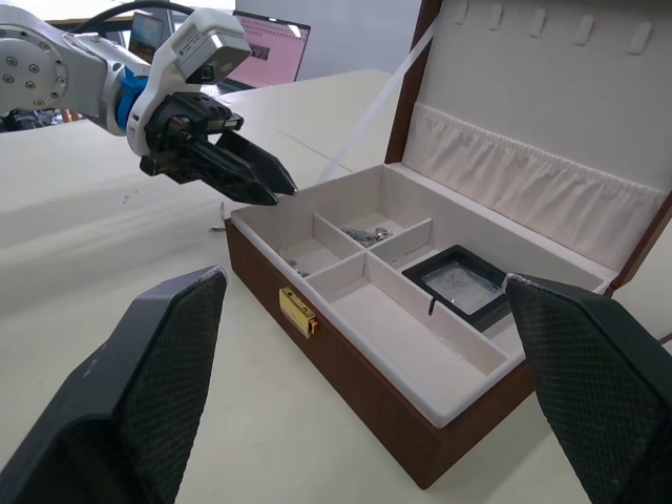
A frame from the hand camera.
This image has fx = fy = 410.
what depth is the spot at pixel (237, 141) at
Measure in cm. 32.4 cm
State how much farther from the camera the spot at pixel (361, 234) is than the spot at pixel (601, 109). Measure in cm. 11.8 cm
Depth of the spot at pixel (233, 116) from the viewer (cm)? 32.1 cm
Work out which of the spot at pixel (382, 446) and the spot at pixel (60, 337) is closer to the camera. The spot at pixel (382, 446)
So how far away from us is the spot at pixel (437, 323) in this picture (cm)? 29.2 cm
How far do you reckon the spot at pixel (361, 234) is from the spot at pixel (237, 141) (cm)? 13.9 cm
